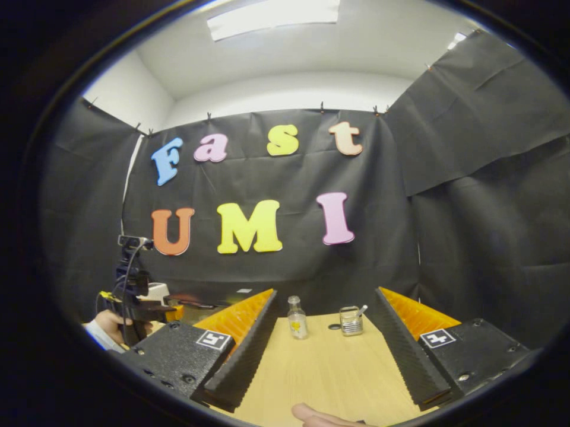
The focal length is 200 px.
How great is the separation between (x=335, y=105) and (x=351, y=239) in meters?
1.107

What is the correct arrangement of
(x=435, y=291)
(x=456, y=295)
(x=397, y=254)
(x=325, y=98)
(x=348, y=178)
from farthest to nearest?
(x=325, y=98) → (x=348, y=178) → (x=397, y=254) → (x=435, y=291) → (x=456, y=295)

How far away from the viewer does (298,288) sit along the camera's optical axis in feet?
2.956

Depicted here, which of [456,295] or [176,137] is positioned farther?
[176,137]

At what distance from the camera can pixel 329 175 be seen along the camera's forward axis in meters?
1.029

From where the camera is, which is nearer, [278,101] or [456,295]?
[456,295]

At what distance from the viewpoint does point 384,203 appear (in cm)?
94.3

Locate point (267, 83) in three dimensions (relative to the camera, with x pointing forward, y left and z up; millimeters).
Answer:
(1419, 246, 1380)

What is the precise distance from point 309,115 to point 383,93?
2.797 feet

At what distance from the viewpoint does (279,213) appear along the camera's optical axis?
1.009 meters

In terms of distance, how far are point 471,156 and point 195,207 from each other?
1381 mm

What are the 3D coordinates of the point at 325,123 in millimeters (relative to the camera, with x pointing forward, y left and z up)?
(1118, -240, 676)

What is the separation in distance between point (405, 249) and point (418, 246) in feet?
0.251

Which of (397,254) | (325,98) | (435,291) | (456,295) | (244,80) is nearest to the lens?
(456,295)

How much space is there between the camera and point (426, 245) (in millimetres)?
754

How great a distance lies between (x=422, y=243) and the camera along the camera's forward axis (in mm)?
792

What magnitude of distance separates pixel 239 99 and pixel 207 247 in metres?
1.394

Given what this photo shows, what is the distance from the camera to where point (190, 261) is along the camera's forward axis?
97.4 cm

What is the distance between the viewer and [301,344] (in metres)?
0.505

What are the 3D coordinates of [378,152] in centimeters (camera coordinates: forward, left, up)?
(102.5, -55.8, 43.5)

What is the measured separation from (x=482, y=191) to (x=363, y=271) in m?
0.720

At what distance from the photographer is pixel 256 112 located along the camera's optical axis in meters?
1.168

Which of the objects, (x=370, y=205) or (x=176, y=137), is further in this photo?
(x=176, y=137)
